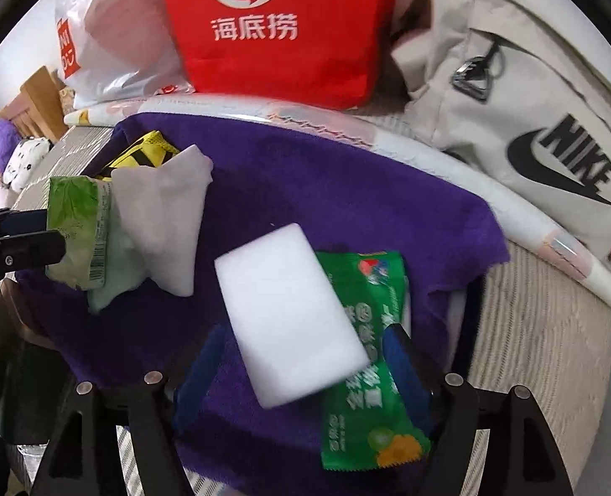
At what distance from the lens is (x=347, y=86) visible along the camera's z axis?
210mm

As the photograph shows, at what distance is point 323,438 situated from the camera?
0.100 m

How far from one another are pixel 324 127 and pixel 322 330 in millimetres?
142

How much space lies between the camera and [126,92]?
8.91 inches

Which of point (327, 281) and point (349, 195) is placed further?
point (349, 195)

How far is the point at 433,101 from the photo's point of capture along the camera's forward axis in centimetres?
16.8

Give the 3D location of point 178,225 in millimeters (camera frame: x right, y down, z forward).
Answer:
(-74, -14, 138)

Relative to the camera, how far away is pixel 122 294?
0.147 meters

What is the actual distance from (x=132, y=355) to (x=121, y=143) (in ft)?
0.653

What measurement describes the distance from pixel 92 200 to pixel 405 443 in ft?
0.719

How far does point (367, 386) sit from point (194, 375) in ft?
0.267

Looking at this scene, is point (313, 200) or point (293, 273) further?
point (313, 200)

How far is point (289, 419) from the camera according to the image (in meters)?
0.114

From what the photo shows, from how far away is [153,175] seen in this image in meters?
0.138

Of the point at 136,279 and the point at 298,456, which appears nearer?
the point at 298,456

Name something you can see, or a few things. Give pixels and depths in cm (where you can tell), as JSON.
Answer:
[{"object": "white sock", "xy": [165, 208], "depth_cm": 13.5}, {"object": "white sponge block", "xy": [290, 317], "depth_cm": 10.6}, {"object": "green snack packet", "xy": [365, 334]}, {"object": "green tissue pack", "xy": [76, 233]}, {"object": "purple towel", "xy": [319, 183], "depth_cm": 18.1}]

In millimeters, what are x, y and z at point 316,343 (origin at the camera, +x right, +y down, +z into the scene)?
(5, 39, 99)

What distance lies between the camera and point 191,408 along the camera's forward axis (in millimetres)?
66
